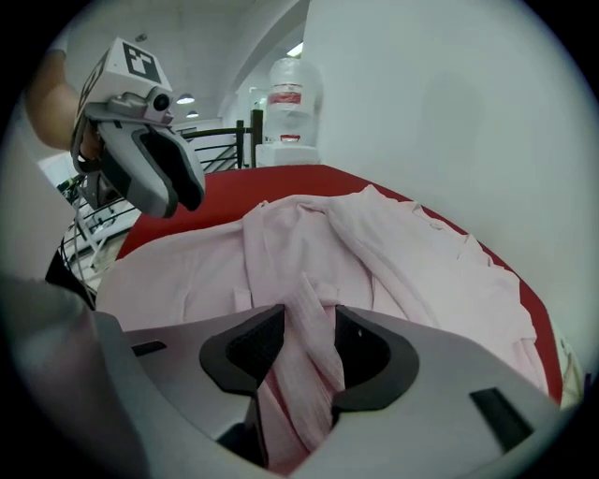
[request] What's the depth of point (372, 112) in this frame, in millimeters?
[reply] 444
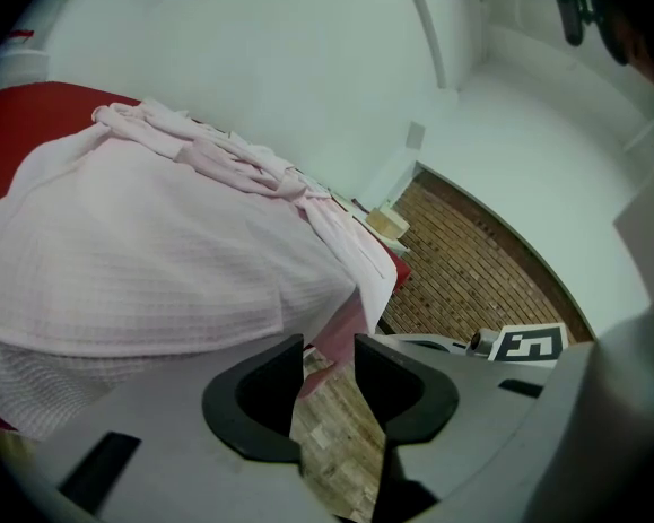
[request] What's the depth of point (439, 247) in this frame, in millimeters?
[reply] 1302
